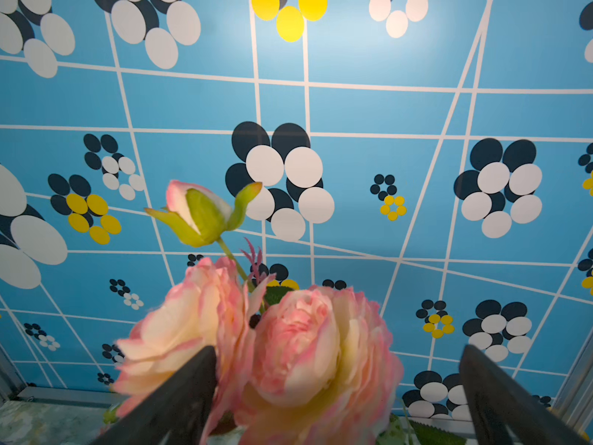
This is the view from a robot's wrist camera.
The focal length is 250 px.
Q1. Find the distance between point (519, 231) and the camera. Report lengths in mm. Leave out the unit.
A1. 326

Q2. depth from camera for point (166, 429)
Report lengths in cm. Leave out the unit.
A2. 8.4

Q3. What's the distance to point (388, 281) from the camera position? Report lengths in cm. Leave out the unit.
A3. 40.9

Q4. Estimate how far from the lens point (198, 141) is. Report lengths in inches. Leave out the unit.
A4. 14.5

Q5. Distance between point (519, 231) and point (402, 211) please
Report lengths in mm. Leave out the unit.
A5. 176

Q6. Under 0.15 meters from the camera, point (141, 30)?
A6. No

